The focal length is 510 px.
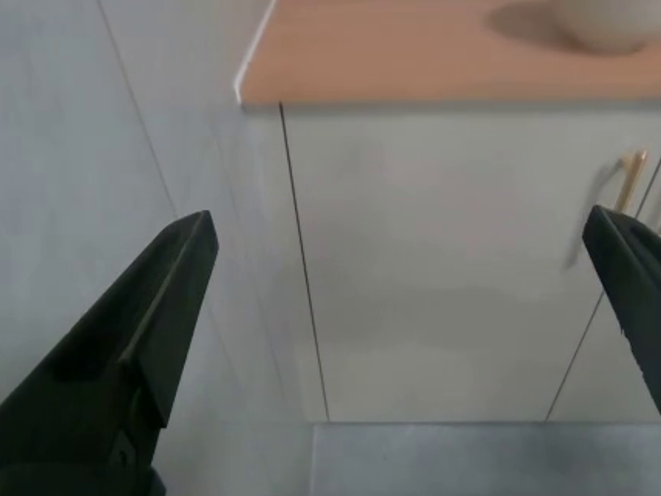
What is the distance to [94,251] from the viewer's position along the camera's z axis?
22.3 centimetres

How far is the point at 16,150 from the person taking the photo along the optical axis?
176 millimetres

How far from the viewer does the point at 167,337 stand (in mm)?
98

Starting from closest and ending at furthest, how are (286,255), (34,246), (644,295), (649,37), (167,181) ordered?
(644,295) → (34,246) → (167,181) → (649,37) → (286,255)

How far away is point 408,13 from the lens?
0.537m

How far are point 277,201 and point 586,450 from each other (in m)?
0.776

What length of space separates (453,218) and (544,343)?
29.1 cm

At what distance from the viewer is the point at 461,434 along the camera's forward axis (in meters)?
0.938

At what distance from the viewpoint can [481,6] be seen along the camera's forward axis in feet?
1.820

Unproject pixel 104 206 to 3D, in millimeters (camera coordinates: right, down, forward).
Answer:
(-99, -19, 228)

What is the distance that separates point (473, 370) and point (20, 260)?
67.6cm

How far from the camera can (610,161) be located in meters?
0.483

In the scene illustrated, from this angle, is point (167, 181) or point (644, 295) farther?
point (167, 181)

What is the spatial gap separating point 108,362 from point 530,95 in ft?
1.404

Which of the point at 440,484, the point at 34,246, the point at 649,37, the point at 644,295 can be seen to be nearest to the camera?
the point at 644,295

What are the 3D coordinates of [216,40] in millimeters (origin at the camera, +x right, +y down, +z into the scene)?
(-83, -152, 374)

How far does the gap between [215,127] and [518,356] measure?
0.559 metres

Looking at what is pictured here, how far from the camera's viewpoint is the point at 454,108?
0.445m

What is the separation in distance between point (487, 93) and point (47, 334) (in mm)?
374

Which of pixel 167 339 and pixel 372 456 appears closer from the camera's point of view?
pixel 167 339

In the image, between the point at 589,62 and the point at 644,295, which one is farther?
the point at 589,62

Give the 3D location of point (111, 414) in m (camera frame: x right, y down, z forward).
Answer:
(-0.031, 0.024, 0.074)

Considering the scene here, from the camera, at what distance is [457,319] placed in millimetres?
659
